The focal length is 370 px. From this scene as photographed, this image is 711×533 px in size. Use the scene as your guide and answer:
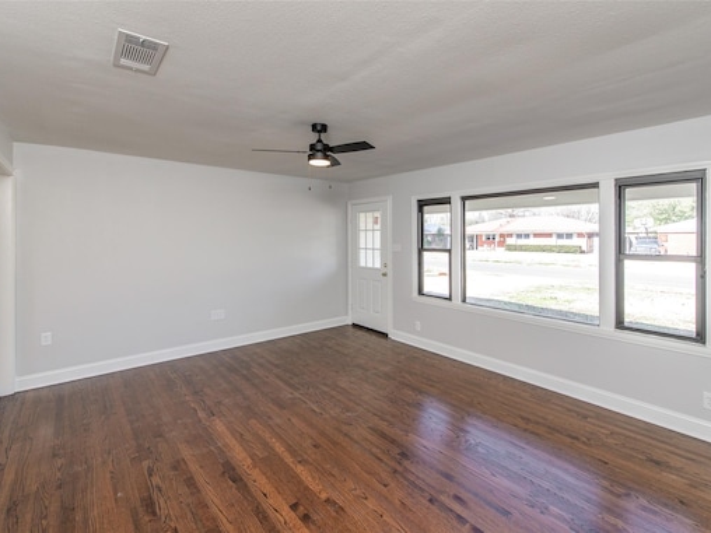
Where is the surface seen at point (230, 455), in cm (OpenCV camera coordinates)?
(-87, 132, 262)

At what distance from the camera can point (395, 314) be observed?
5492 mm

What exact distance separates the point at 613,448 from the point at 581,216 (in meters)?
2.05

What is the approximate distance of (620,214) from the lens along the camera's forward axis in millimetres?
3217

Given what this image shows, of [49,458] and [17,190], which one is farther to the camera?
[17,190]

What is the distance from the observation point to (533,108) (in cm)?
261

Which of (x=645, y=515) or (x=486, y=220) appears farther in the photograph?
(x=486, y=220)

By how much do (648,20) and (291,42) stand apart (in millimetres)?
1582

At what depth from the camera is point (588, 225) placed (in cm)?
351

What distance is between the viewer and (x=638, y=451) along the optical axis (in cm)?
259

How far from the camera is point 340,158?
4259 mm

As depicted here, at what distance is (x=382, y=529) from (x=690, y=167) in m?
3.32

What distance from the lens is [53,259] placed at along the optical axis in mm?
3924

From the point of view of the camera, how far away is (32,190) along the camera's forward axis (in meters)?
3.80

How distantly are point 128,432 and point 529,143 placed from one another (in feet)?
14.0

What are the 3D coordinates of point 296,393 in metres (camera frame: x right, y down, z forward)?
(-0.57, 1.23, 3.60)

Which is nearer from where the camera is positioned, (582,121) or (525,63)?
(525,63)

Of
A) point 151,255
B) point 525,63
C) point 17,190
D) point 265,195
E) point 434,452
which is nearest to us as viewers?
point 525,63

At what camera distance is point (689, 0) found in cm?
146

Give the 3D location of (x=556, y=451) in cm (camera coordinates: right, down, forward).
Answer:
(142, 130, 260)

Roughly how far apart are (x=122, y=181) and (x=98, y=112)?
5.34 feet

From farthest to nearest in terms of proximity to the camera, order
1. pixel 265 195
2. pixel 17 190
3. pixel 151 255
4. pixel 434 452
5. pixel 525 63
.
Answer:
pixel 265 195
pixel 151 255
pixel 17 190
pixel 434 452
pixel 525 63

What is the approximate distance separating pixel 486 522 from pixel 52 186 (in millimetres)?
4774
